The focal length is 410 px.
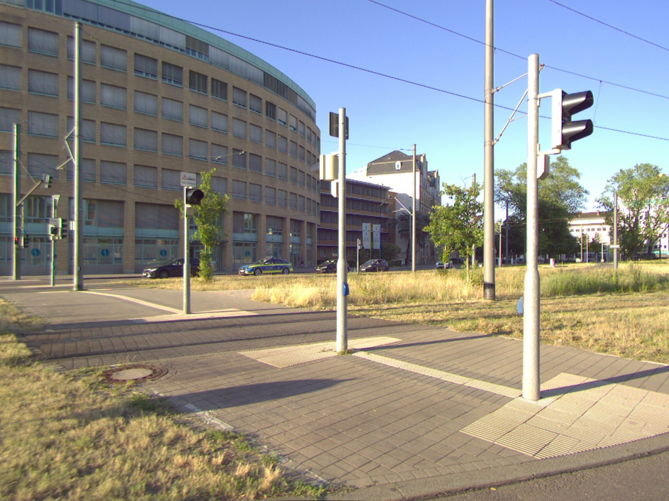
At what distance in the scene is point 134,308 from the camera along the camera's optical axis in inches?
410

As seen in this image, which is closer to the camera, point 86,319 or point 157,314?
point 86,319

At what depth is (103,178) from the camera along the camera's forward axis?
126ft

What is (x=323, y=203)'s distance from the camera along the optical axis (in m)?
77.8

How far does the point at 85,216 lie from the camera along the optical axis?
3790 centimetres

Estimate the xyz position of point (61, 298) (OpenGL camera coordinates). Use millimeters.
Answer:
(-8184, -1384, -12082)

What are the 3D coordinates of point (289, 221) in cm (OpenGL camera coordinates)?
(-649, 401, -5874)

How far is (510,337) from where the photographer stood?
7.51m

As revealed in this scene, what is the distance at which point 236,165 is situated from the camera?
48261 millimetres

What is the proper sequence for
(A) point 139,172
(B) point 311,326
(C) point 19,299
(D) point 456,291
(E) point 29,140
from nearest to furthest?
(B) point 311,326, (C) point 19,299, (D) point 456,291, (E) point 29,140, (A) point 139,172

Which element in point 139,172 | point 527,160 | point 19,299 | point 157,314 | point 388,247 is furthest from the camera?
point 388,247

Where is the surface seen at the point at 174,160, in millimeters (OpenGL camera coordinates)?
(-16624, 8984, -42474)

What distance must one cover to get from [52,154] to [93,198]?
4.81 m

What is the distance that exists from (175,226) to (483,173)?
36.2 m

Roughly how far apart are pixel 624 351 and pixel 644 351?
33 centimetres

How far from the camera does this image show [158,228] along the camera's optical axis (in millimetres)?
41994

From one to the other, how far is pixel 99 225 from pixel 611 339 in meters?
41.5

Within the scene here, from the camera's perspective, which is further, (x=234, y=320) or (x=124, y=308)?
(x=124, y=308)

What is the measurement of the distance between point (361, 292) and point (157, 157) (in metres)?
35.0

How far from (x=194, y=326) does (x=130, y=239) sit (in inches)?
1396

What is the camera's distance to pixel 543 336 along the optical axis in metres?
7.61

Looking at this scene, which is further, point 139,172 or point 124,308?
point 139,172

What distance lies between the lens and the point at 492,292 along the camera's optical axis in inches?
615
